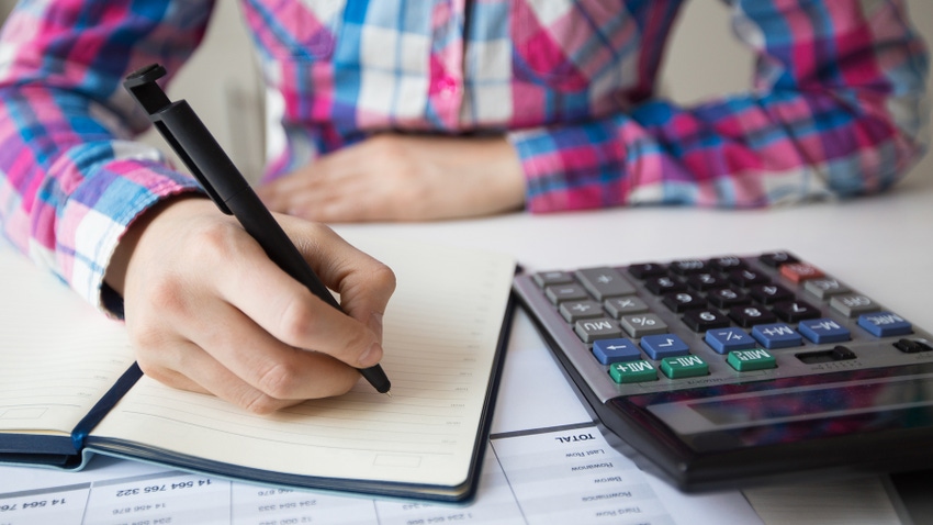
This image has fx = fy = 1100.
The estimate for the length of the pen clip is 5.0 cm.
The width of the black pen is 1.1 cm.
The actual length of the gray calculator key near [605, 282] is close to 2.3 cm.
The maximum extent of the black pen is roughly 12.5 cm.
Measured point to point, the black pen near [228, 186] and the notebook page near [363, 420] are 8.5 cm apart.
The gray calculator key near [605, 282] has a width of 1.3 cm.
